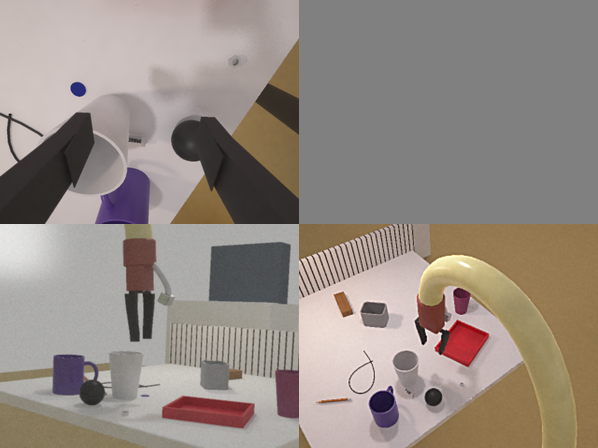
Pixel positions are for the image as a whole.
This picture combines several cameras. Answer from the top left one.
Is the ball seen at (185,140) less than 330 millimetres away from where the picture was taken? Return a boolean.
True
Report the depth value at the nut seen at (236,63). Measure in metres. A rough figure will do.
0.22 metres.
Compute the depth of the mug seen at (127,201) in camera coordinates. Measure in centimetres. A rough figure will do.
25 centimetres.
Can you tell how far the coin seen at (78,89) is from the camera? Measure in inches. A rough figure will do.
10 inches.
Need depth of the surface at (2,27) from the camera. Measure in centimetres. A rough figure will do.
21 centimetres.
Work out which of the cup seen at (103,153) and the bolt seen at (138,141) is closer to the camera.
The cup.
